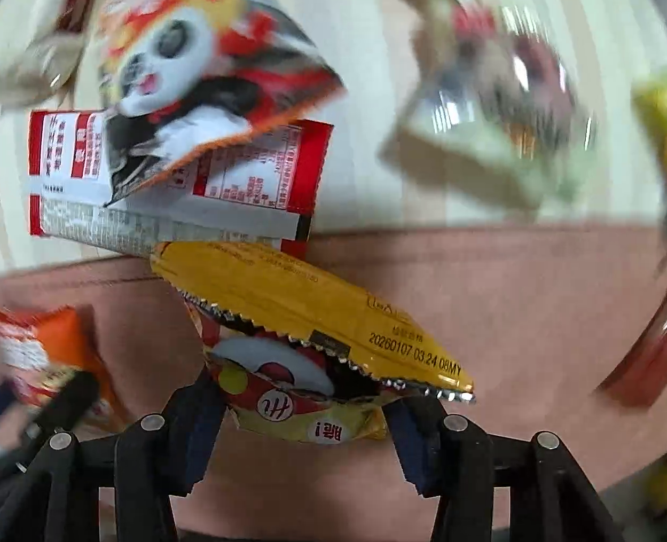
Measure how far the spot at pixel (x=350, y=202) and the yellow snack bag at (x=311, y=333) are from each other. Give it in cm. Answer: about 7.9 centimeters
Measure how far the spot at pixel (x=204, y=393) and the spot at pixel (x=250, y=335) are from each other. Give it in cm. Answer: about 2.6 centimeters
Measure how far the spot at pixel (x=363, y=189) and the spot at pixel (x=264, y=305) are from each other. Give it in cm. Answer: about 8.1 centimeters
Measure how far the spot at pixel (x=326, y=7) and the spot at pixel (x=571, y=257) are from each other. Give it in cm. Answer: about 16.5 centimeters
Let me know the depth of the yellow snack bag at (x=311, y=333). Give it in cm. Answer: about 7.0 centimeters
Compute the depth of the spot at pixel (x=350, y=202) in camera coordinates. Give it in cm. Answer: about 13.6 centimeters
